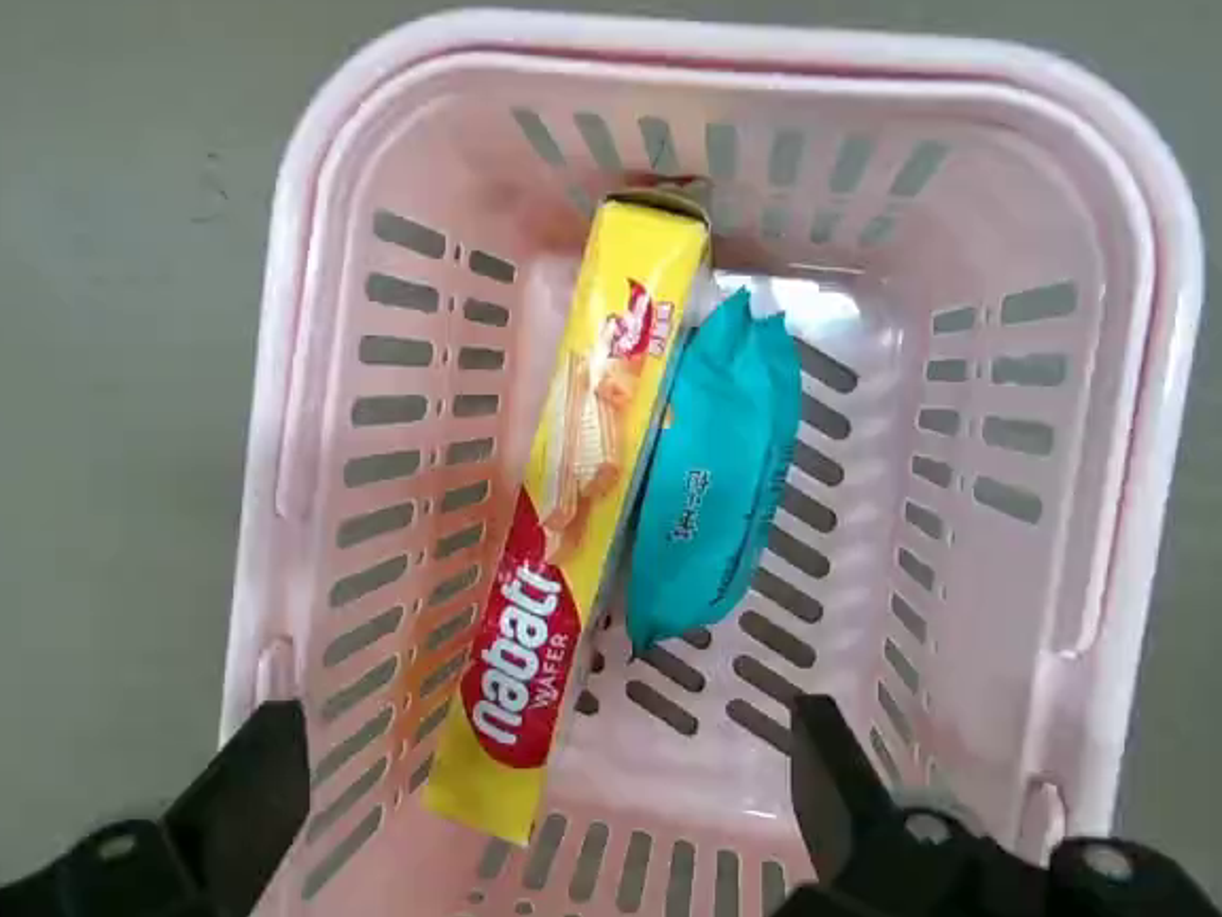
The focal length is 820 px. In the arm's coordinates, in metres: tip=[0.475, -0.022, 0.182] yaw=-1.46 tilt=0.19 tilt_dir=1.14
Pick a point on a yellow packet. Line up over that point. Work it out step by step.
Yellow packet: pixel (563, 521)
Where the gripper would land: (639, 565)
Offset right in the image ≈ -0.016 m
Offset up in the image ≈ 0.022 m
Image right, in the arm's axes = (cos(yaw), sin(yaw)) = (cos(-1.46), sin(-1.46)) = (0.111, -0.994)
Image up, in the arm's axes = (-sin(yaw), cos(yaw)) = (0.994, 0.111)
Move = offset right × image right + offset up × image up = -0.016 × (0.111, -0.994) + 0.022 × (0.994, 0.111) = (0.020, 0.018) m
New position = tip + move = (0.475, -0.022) + (0.020, 0.018) = (0.495, -0.004) m
Distance to move = √(0.020² + 0.018²) = 0.027 m
Lined up already (within 0.02 m)? 0.027 ≥ 0.02, so no
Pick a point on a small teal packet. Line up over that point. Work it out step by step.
Small teal packet: pixel (709, 465)
Where the gripper would land: (639, 565)
Offset right in the image ≈ 0.024 m
Offset up in the image ≈ 0.035 m
Image right, in the arm's axes = (cos(yaw), sin(yaw)) = (cos(-1.46), sin(-1.46)) = (0.111, -0.994)
Image up, in the arm's axes = (-sin(yaw), cos(yaw)) = (0.994, 0.111)
Move = offset right × image right + offset up × image up = 0.024 × (0.111, -0.994) + 0.035 × (0.994, 0.111) = (0.037, -0.020) m
New position = tip + move = (0.475, -0.022) + (0.037, -0.020) = (0.512, -0.042) m
Distance to move = √(0.037² + (-0.020)²) = 0.042 m
Lined up already (within 0.02 m)? 0.042 ≥ 0.02, so no
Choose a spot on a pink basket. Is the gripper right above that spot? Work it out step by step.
Pink basket: pixel (344, 391)
Where the gripper would land: (639, 565)
Offset right in the image ≈ -0.065 m
Offset up in the image ≈ 0.061 m
Image right, in the arm's axes = (cos(yaw), sin(yaw)) = (cos(-1.46), sin(-1.46)) = (0.111, -0.994)
Image up, in the arm's axes = (-sin(yaw), cos(yaw)) = (0.994, 0.111)
Move = offset right × image right + offset up × image up = -0.065 × (0.111, -0.994) + 0.061 × (0.994, 0.111) = (0.053, 0.071) m
New position = tip + move = (0.475, -0.022) + (0.053, 0.071) = (0.528, 0.049) m
Distance to move = √(0.053² + 0.071²) = 0.089 m
Lined up (within 0.02 m)? 0.089 ≥ 0.02, so no
